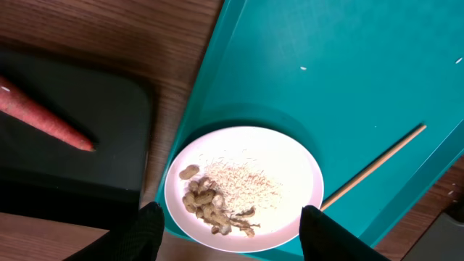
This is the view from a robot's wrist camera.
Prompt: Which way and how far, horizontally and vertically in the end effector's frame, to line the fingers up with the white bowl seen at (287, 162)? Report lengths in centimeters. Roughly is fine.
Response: Right 6 cm and down 8 cm

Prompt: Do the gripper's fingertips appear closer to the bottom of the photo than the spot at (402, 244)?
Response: No

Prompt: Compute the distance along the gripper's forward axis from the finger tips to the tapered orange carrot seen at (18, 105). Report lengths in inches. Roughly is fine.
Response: 6 in

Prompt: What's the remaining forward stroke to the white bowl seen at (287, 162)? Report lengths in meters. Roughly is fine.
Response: 0.16 m

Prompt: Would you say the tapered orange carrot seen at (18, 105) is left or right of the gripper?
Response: Left

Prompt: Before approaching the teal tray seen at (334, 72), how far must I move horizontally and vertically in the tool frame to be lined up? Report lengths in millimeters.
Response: Right 103 mm and up 22 mm

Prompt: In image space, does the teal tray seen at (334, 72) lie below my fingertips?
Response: No

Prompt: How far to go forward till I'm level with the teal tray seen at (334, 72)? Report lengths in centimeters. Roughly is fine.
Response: 17 cm

